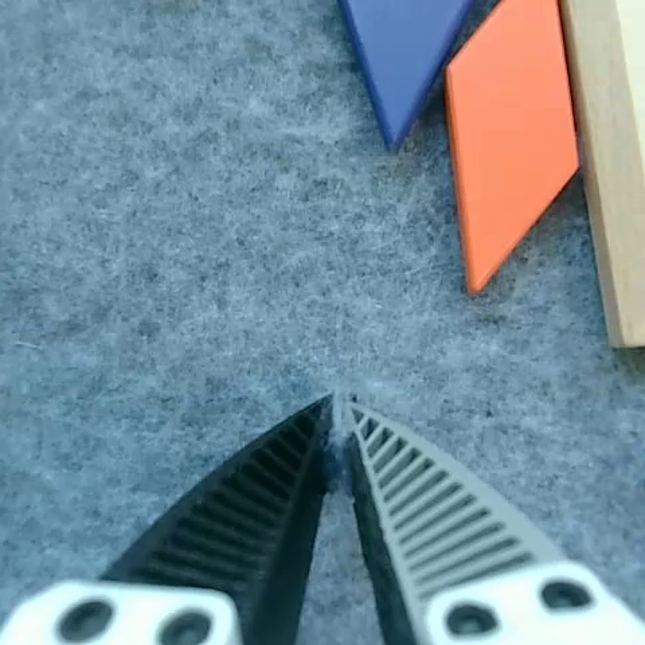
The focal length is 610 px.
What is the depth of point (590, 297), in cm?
12.9
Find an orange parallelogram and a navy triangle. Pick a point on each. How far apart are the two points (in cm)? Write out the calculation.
Orange parallelogram: pixel (505, 79), depth: about 12.4 cm
Navy triangle: pixel (402, 36), depth: about 12.5 cm
Gap across the image: about 2.3 cm
Depth gap = 12.5 - 12.4 = 0.1 cm
Total distance = sqrt(gap across the image^2 + depth gap^2) = sqrt(2.3^2 + 0.1^2) = 2.3 cm
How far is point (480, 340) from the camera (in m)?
0.13
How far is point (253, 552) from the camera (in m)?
0.09
